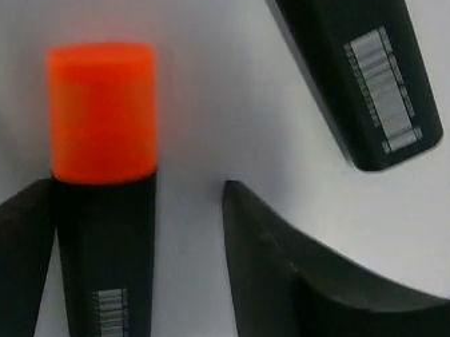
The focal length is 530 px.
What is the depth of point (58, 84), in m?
0.125
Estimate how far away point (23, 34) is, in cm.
13.5
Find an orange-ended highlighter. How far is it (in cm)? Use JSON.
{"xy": [102, 87], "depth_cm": 12.2}
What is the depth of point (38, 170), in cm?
14.9
